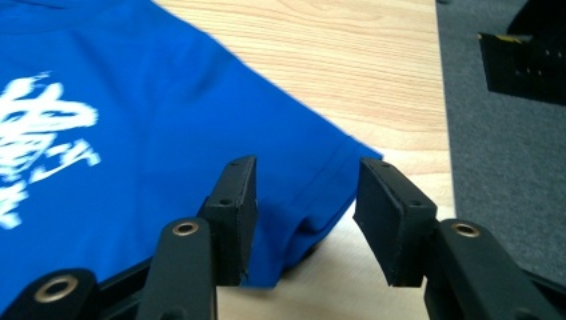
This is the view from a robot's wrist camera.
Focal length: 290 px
Tell me the distance from the viewpoint to the black box at (527, 60). A rough figure will do. -> 1008 mm
Tell me the distance from the viewpoint to the spot at (250, 279). A rough figure will do. -> 117 mm
Tell me the distance from the viewpoint to the spot at (478, 15). A rough figure will do. -> 1229 mm
Tell me the distance from the viewpoint to the spot at (14, 198). A rough figure will do. -> 134 mm
